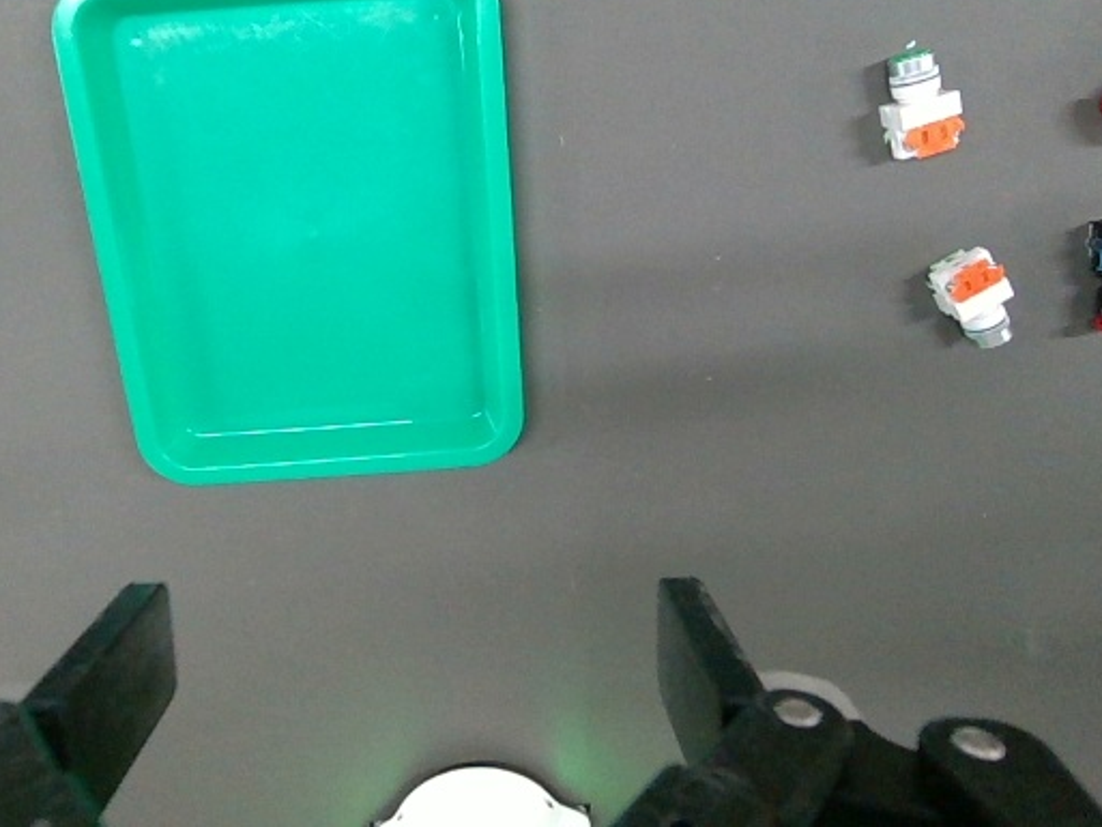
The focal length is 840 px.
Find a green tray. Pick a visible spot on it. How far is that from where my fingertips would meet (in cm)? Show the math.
Where the fingertips would meet: pixel (418, 635), depth: about 16.4 cm
Green tray: pixel (288, 119), depth: about 53.0 cm
Ahead = object depth - fingertip depth = 53.0 - 16.4 = 36.6 cm
Right of the fingertips: about -10.6 cm
Down from the fingertips: about -19.1 cm
Straight-line distance = sqrt(ahead^2 + right^2 + down^2) = sqrt(36.6^2 + (-10.6)^2 + (-19.1)^2) = 42.6 cm
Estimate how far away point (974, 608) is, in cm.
63.8
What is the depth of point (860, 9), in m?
0.513
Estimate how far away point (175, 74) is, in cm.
52.1
